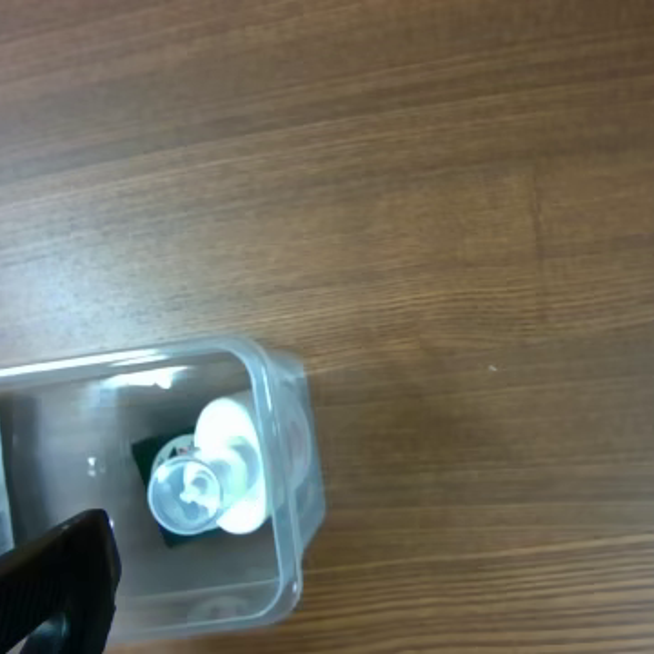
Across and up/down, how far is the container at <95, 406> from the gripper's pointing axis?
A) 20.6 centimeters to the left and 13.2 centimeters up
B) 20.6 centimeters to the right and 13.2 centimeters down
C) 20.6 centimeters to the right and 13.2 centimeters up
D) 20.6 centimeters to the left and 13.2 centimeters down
D)
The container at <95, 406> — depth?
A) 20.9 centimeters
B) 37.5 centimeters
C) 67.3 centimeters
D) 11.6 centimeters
B)
